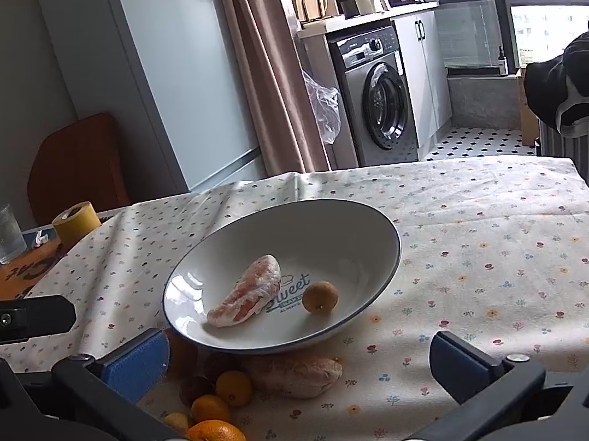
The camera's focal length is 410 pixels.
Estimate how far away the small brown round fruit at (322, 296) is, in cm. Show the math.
Real size ≈ 2.9 cm
Edges: (302, 298), (338, 296)
Size in pixels = √((338 − 302)² + (298 − 296)²) = 36 px
Distance = focal length × real size ÷ size in pixels = 410 × 2.9 ÷ 36 = 33.0 cm
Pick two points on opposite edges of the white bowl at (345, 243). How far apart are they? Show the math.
Real size ≈ 20.0 cm
Edges: (170, 322), (398, 233)
Size in pixels = √((398 − 170)² + (322 − 233)²) = 245 px
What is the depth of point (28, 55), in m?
1.138
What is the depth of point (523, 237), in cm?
33.3
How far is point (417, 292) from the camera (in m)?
0.319
